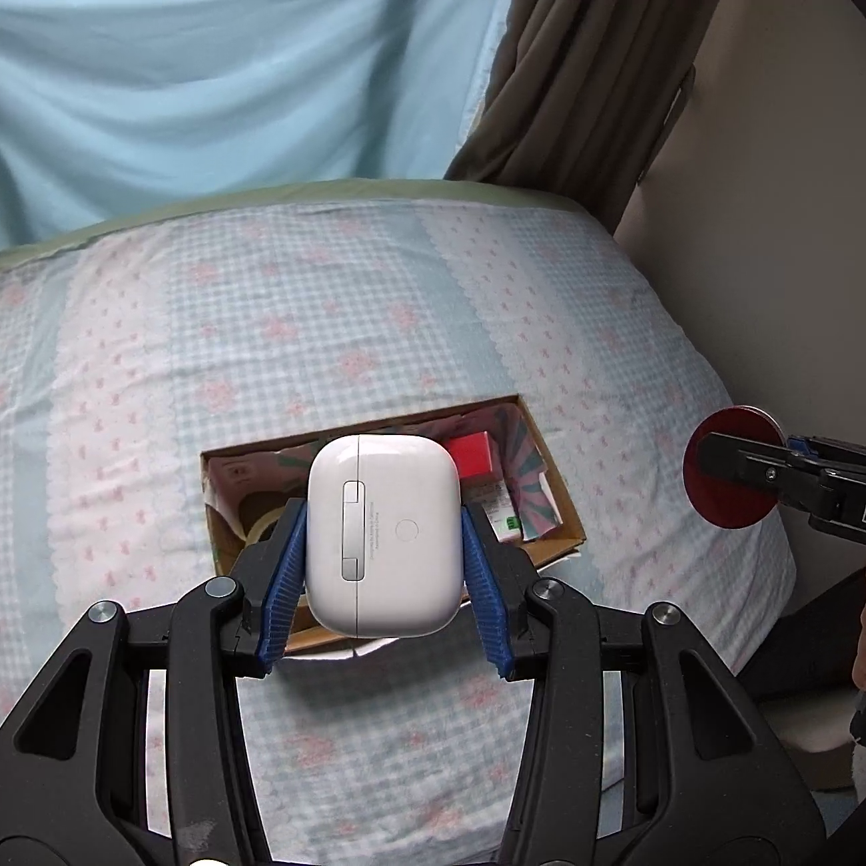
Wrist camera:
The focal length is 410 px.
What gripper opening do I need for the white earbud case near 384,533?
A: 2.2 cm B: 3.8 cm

B: 3.8 cm

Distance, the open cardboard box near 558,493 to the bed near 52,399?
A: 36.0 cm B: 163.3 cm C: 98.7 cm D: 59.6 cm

D: 59.6 cm

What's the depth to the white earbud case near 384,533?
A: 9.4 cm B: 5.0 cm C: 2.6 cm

A: 9.4 cm

